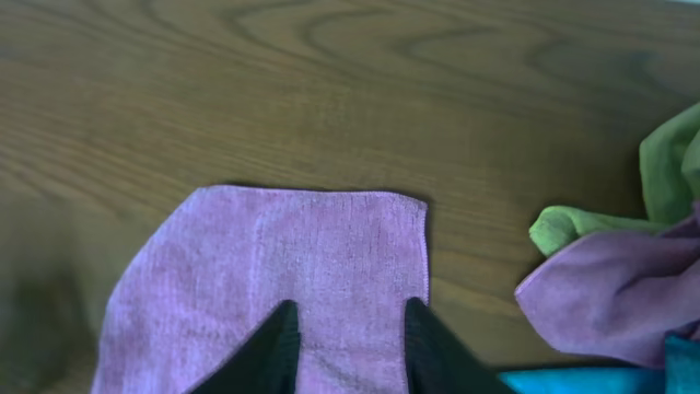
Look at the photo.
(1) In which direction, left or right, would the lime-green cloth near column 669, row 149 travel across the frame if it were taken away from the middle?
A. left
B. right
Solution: B
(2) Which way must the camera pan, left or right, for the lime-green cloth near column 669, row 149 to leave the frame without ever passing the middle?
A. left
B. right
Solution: A
